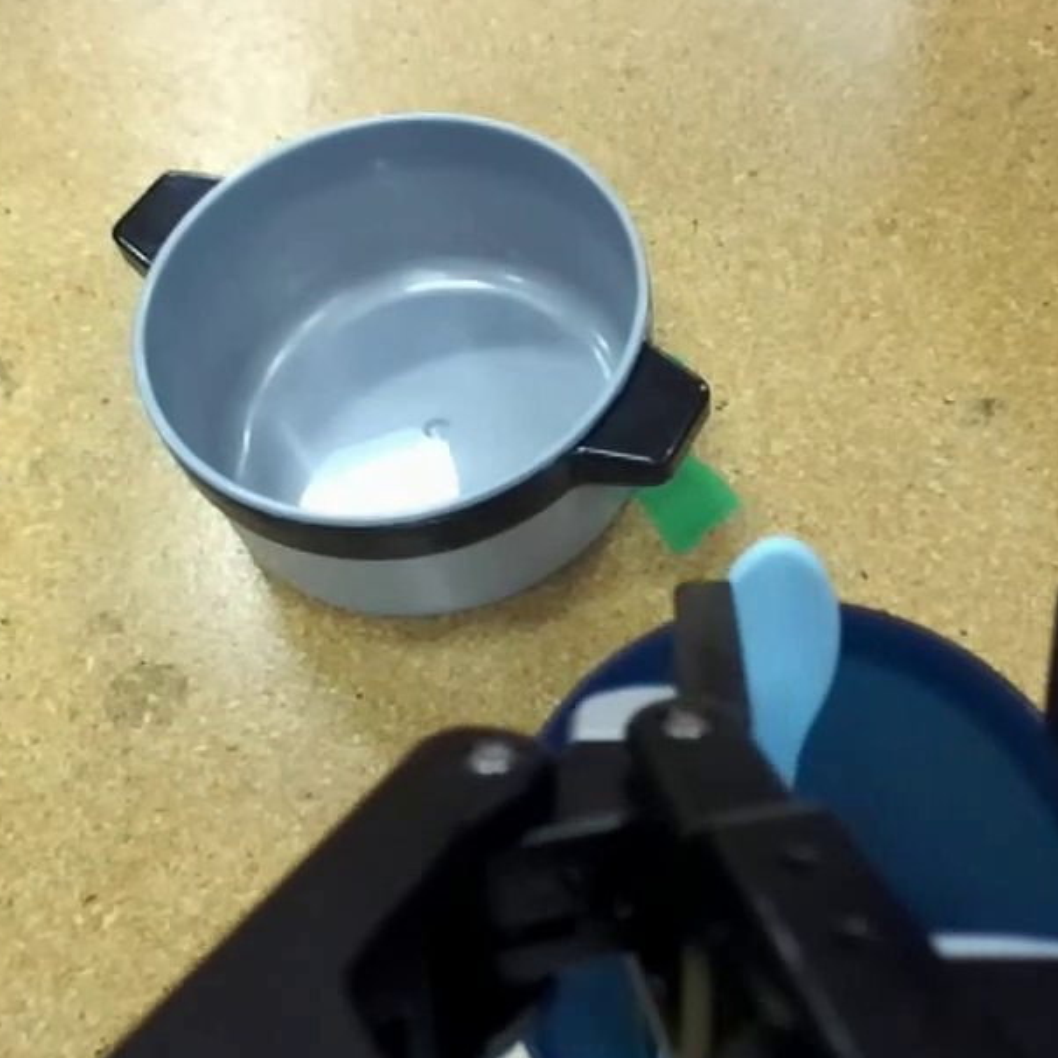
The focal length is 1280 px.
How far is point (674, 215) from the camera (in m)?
0.396
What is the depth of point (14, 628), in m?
0.328
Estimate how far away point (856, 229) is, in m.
0.391
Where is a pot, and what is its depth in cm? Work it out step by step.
Location: (420, 404)
Edge pixels: (308, 137), (514, 592)
Span in the image = √((514 - 308)² + (592 - 137)²) = 499 px
Real span ≈ 13.2 cm
Distance from the camera = focal length × real span / span in the image = 1280 × 13.2 / 499 = 33.9 cm
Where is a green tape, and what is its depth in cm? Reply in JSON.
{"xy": [693, 513], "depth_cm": 34.1}
